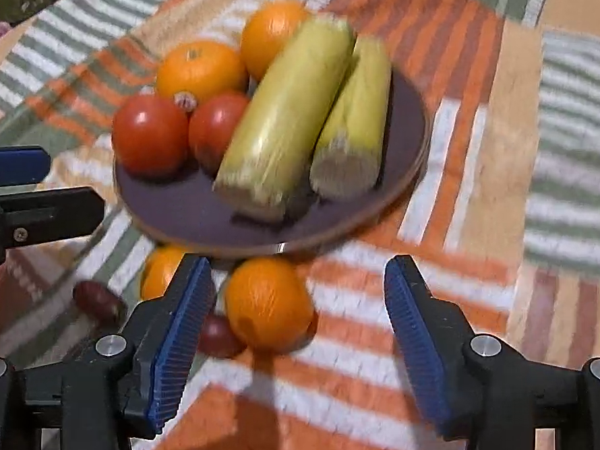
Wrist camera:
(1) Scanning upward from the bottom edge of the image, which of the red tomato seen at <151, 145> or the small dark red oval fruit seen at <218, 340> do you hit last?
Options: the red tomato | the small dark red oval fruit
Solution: the red tomato
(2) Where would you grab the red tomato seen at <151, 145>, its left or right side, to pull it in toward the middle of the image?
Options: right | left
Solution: right
